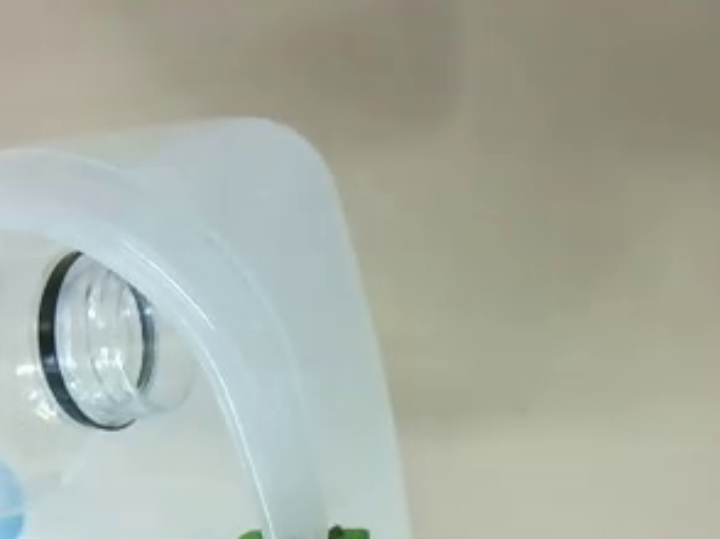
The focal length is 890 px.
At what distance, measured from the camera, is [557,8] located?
281 millimetres

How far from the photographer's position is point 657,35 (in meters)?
0.276

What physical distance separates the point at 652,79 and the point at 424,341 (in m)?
0.144

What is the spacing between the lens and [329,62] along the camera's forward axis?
31.2 centimetres

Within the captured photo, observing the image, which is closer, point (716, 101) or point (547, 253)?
point (716, 101)

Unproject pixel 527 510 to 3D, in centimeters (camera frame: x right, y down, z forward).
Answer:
(8.0, 11.1, 40.2)

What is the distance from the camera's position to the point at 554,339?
1.144 feet

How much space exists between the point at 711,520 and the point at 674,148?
182mm

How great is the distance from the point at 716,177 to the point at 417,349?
0.465 feet

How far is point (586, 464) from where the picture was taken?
1.237ft

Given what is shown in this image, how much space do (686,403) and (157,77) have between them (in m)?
0.247

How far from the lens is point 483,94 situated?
30.4cm

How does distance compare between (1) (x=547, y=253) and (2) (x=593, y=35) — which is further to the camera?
(1) (x=547, y=253)

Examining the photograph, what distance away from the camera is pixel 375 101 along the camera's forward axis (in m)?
0.316

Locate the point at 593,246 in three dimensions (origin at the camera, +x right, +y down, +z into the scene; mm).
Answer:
(87, -10, 323)

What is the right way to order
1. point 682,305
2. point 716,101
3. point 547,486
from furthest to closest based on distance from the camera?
point 547,486, point 682,305, point 716,101

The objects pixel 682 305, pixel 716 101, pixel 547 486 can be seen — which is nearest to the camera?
pixel 716 101

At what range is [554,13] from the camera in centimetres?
28.2

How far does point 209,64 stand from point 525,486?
0.230 metres

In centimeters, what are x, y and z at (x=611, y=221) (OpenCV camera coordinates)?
(9.1, -1.9, 31.6)

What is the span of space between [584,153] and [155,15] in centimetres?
16.3

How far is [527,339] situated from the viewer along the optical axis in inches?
13.87
